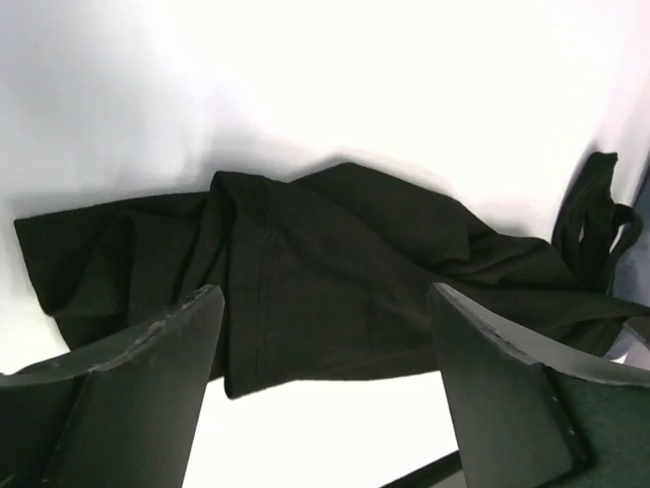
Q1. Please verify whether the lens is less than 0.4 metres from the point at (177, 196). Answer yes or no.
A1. Yes

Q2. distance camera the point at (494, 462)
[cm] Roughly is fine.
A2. That's 9 centimetres.

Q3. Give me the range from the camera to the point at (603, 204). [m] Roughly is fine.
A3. Around 0.41 metres.

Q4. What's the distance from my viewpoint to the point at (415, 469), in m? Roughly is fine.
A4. About 0.41 metres.

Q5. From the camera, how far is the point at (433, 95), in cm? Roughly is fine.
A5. Roughly 25 centimetres.

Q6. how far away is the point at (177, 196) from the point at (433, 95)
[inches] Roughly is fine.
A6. The distance is about 7 inches.

